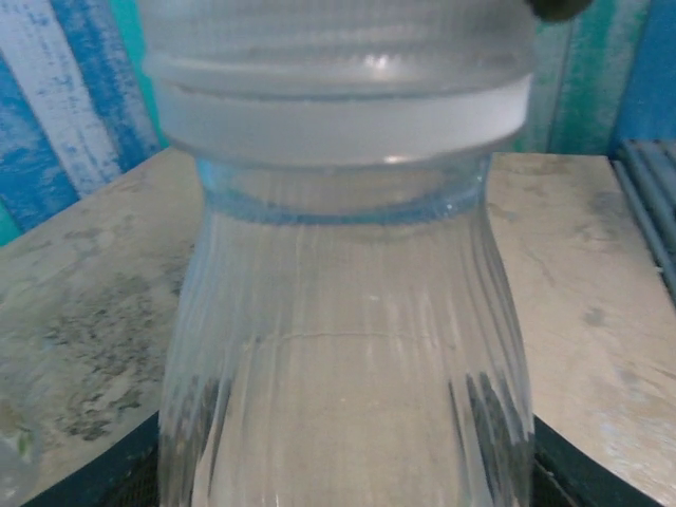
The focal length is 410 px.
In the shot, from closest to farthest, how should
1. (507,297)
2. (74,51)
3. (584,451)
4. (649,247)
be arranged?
(584,451), (507,297), (649,247), (74,51)

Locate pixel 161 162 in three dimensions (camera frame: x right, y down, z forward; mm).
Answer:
(-303, -155, 694)

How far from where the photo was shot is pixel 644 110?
22.10 inches

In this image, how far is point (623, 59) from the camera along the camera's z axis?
535mm

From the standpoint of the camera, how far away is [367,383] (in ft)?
0.644

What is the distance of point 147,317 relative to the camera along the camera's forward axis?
37.1cm

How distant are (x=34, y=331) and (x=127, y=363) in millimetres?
117

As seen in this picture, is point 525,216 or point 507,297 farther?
point 525,216

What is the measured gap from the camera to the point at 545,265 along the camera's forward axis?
1.237ft

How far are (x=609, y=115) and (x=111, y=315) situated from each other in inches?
26.54

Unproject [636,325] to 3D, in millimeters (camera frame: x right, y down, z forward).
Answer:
(224, 54, 309)

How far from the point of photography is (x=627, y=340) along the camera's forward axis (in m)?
0.298

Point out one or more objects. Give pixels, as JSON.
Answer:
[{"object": "matte white cap", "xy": [338, 106]}, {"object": "clear ribbed plastic bottle", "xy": [338, 369]}]

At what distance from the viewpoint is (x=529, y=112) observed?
60.6cm

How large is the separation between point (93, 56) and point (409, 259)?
61.2cm

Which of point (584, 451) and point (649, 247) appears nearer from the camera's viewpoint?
point (584, 451)

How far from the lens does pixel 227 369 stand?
206 millimetres

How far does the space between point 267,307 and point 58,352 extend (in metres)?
0.226
